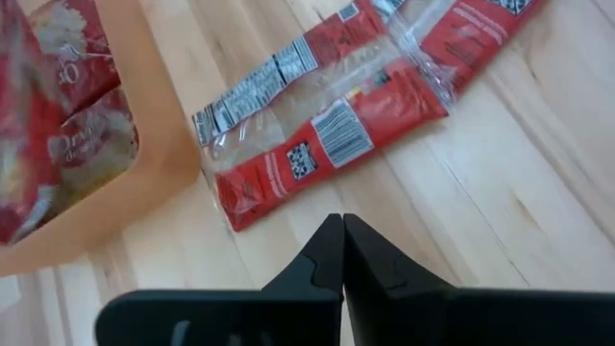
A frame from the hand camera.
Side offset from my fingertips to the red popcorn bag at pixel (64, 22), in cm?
21.4 cm to the left
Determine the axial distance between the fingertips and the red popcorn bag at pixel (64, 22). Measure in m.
0.187 m
